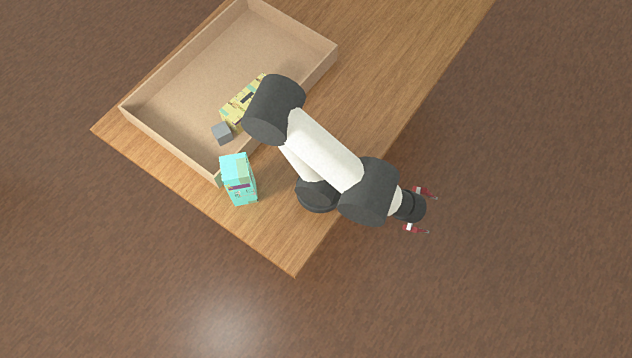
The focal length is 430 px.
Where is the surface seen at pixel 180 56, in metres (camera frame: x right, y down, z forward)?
(-0.445, -0.403, 1.428)

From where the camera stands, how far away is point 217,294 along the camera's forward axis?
1963 millimetres

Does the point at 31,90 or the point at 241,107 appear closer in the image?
the point at 241,107

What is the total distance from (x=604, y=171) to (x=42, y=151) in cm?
289.0

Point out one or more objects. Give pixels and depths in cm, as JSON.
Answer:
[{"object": "box", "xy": [238, 178], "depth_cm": 111.2}, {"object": "block", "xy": [222, 133], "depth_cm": 131.8}]

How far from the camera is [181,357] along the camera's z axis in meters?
1.856

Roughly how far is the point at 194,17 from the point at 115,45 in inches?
19.22

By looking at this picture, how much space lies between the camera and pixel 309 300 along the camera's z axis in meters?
1.951

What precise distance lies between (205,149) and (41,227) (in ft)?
4.172

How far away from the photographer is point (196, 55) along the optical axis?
149.1 cm

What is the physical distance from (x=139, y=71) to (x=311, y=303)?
161.2cm

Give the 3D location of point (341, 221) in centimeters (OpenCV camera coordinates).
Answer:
(12.4, 20.4, 210.1)

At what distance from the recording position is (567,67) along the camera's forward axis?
2466 millimetres

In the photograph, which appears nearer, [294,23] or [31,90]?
[294,23]

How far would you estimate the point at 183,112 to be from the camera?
140.4 centimetres

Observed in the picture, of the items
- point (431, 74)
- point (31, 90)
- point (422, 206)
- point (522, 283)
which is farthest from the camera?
point (31, 90)

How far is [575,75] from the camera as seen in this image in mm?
2443

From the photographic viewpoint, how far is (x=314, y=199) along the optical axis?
119.9cm
